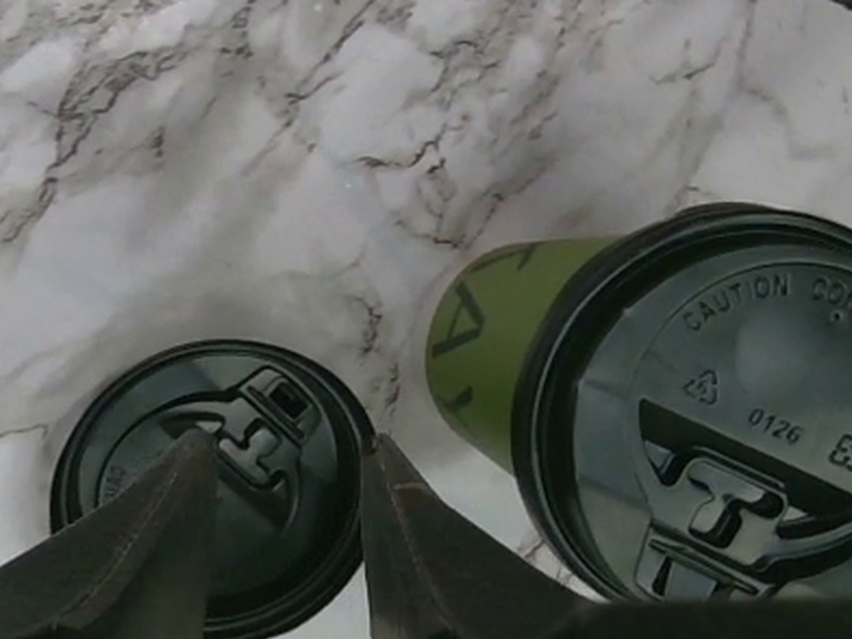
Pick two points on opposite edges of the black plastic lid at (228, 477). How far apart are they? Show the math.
Physical span ≈ 9.1 cm
Endpoints: (109, 384), (352, 575)
Apparent span = sqrt((352 - 109)^2 + (575 - 384)^2) = 309 px
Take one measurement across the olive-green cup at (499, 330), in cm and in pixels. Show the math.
Physical span ≈ 5.6 cm
Endpoints: (456, 428), (539, 242)
Apparent span = sqrt((539 - 456)^2 + (428 - 242)^2) = 204 px
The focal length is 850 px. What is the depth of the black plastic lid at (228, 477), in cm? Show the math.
Depth = focal length * physical span / apparent span = 850 * 9.1 / 309 = 25.0 cm
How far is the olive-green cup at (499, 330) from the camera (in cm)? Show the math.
Depth = focal length * physical span / apparent span = 850 * 5.6 / 204 = 23.3 cm
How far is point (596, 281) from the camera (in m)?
0.165
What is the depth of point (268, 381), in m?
0.246
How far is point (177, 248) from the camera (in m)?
0.238
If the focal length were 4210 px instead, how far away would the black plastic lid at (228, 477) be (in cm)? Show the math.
Depth = focal length * physical span / apparent span = 4210 * 9.1 / 309 = 124.0 cm
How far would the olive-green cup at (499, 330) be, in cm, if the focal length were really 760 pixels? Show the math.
Depth = focal length * physical span / apparent span = 760 * 5.6 / 204 = 20.9 cm
